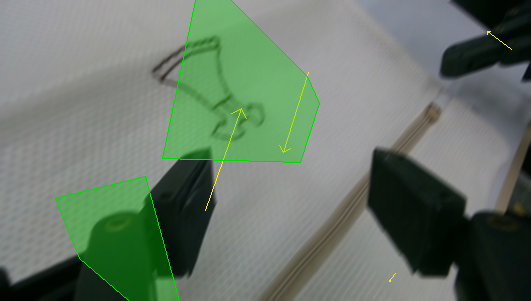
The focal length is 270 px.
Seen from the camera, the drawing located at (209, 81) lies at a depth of 20cm.
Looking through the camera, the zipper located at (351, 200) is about 19cm away.
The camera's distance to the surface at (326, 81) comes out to 24cm.
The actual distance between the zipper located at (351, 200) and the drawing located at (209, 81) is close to 13cm.
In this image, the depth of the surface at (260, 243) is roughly 16cm.
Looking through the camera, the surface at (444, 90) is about 27cm away.
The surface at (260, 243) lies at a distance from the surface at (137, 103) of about 12cm.
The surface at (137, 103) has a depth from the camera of 18cm.
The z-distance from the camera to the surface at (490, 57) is 22cm.
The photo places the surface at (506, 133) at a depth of 29cm.
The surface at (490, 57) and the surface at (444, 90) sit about 6cm from each other.
